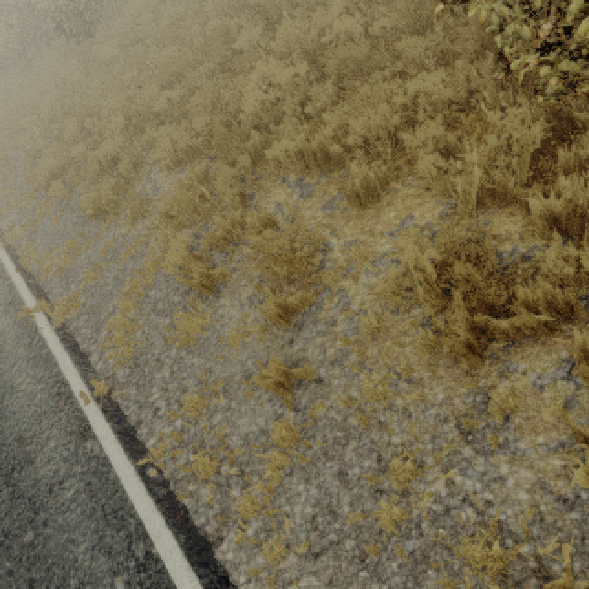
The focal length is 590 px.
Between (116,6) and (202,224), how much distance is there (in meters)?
14.8

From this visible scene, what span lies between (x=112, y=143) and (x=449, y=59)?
19.7 feet

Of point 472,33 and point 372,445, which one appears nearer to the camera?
point 372,445

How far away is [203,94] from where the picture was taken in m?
8.56

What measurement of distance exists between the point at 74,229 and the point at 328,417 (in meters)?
7.26

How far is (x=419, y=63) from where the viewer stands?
637cm

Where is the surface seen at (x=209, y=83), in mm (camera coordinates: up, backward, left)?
(3398, -9076, 1370)

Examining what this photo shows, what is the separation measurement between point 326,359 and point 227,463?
1.21 m

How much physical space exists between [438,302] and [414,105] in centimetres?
306

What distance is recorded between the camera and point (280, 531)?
442 centimetres

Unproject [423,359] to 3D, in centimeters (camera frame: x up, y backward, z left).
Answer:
(-45, -454, -88)

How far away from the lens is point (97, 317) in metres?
7.78

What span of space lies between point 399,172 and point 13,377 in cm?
586

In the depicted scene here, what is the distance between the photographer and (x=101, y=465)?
18.8ft

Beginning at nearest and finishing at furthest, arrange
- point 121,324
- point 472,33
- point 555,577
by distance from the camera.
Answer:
point 555,577
point 472,33
point 121,324

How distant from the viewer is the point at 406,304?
490 cm

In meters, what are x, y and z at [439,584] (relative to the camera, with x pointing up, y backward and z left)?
(-1.57, -3.55, -0.75)

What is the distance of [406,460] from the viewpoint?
420cm

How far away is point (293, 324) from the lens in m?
5.50

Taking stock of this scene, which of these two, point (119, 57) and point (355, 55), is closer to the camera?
point (355, 55)

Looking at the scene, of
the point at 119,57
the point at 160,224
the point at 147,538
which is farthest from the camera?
the point at 119,57

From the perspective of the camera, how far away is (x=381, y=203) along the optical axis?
577 cm

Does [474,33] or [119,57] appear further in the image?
[119,57]
